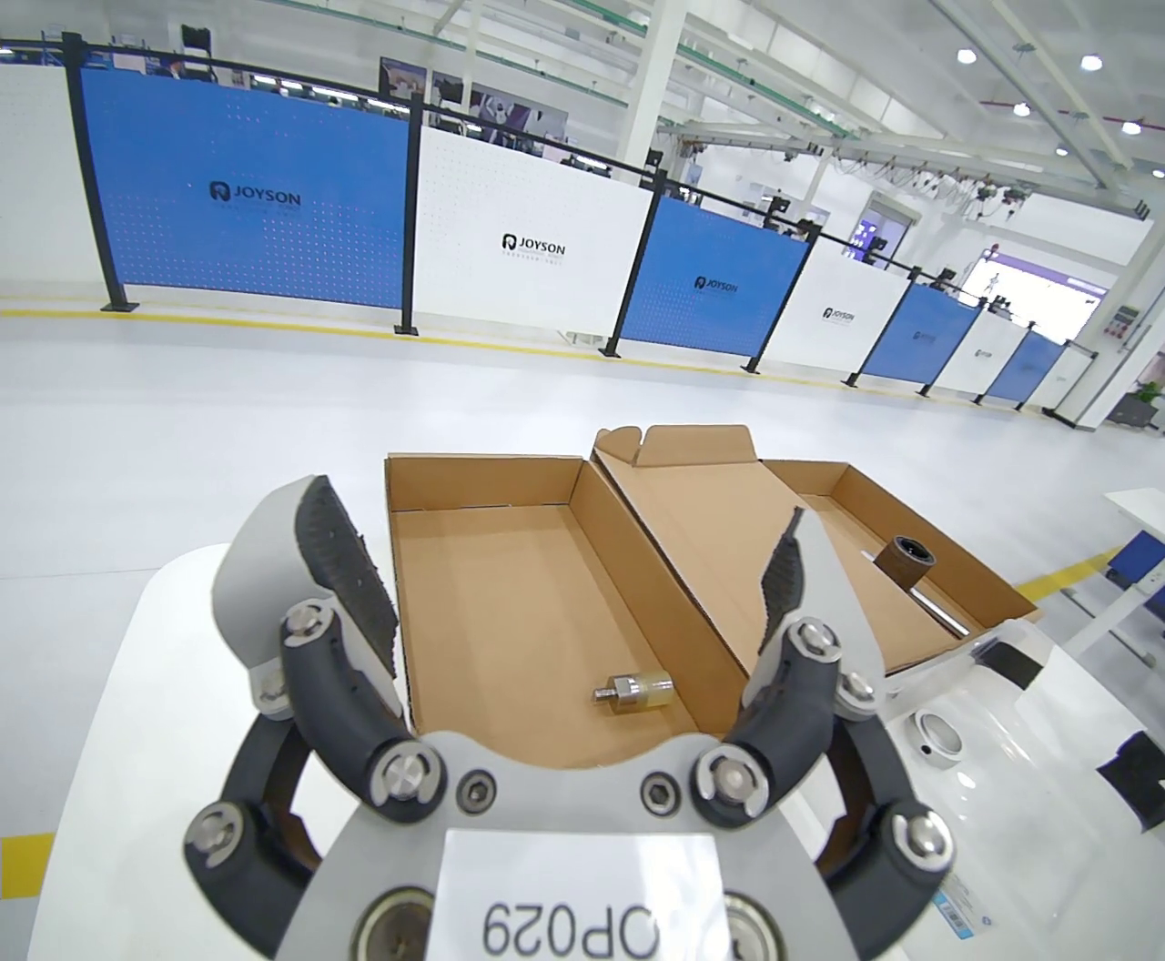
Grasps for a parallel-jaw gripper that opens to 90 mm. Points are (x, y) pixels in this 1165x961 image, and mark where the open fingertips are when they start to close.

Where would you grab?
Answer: [[623, 670], [642, 723]]

